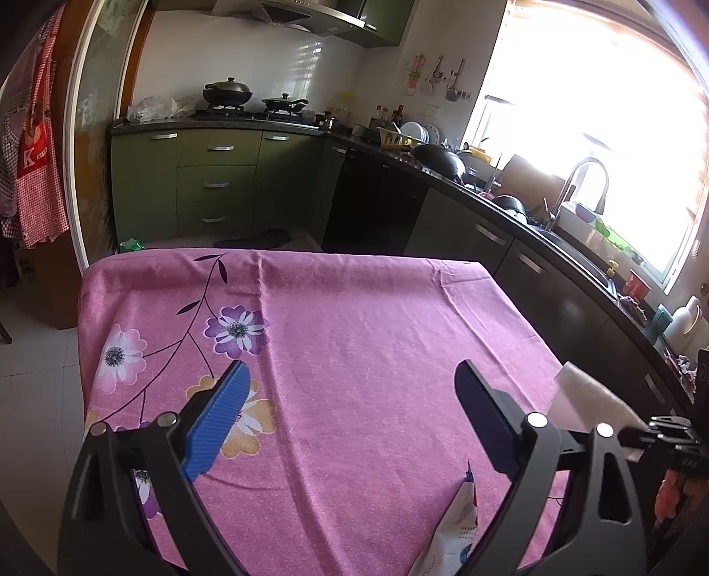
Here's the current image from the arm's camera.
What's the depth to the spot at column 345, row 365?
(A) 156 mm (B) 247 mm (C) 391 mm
B
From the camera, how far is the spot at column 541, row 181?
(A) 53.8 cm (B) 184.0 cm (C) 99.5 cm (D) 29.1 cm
C
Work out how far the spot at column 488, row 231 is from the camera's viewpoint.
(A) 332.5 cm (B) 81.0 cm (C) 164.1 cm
B
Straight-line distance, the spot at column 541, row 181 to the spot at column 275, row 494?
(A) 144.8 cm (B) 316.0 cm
A
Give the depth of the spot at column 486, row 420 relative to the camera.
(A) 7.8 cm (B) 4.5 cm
A
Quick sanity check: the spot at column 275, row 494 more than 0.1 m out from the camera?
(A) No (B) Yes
B
